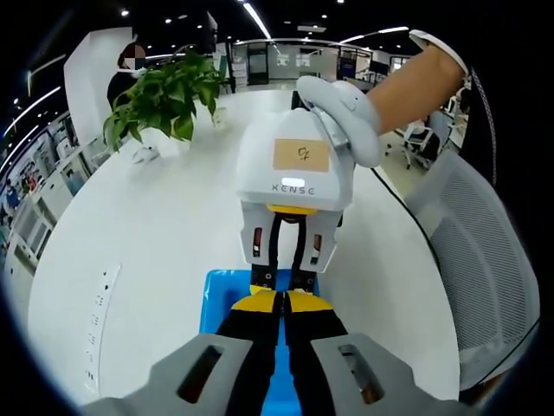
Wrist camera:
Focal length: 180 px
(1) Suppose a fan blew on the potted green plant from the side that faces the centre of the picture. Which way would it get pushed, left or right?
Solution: left
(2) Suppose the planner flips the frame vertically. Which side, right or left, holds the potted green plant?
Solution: left
